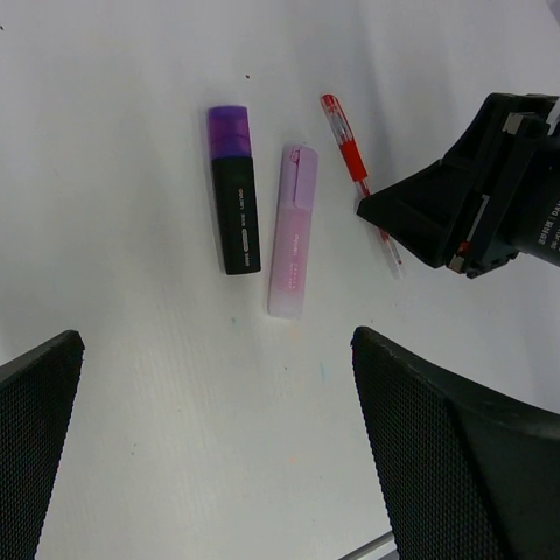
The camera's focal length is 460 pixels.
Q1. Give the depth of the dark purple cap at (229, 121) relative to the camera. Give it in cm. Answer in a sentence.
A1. From the viewpoint of this photo, the dark purple cap at (229, 121) is 28.2 cm away.

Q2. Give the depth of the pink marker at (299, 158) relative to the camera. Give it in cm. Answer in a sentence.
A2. From the viewpoint of this photo, the pink marker at (299, 158) is 30.3 cm away.

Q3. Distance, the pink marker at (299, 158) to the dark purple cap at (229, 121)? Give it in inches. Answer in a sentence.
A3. The actual distance between the pink marker at (299, 158) and the dark purple cap at (229, 121) is close to 2.1 in.

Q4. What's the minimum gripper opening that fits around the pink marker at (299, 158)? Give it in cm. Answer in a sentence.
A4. A gripper closing on the pink marker at (299, 158) needs an opening of about 2.2 cm.

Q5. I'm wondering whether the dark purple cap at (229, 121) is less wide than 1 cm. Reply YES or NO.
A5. NO

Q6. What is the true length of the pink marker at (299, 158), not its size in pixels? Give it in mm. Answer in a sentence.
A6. In real life, the pink marker at (299, 158) is about 115 mm long.

